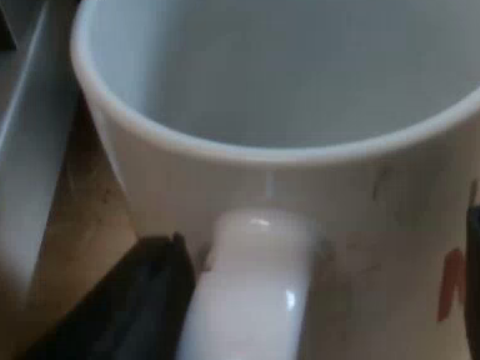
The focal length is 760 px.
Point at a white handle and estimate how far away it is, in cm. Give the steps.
Position in the image: (238, 344)
Opposite edges: (194, 294), (303, 314)
Size in the image = √((303 − 194)² + (314 − 294)²) = 111 px
True size ≈ 1.5 cm
Distance = focal length × true size / size in the image = 760 × 1.5 / 111 = 10.3 cm
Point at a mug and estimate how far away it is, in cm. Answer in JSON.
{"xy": [299, 63], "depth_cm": 18.7}
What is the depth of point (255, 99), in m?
0.188
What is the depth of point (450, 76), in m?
0.166
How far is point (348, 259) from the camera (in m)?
0.119
